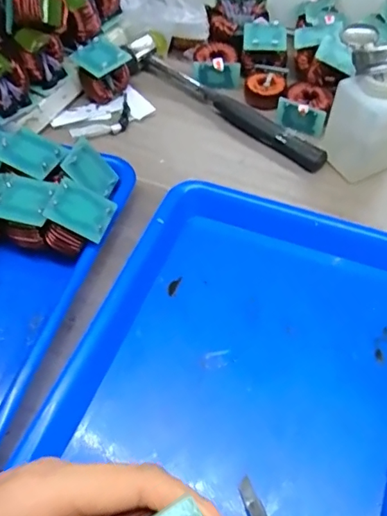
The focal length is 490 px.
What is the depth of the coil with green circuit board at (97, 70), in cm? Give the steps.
Opposite edges: (89, 42), (120, 95)
Actual span ~ 6.6 cm
Span in the image = sqrt((120 - 89)**2 + (95 - 42)**2) = 61 px
Depth = focal length * actual span / span in the image = 490 * 6.6 / 61 = 53.0 cm
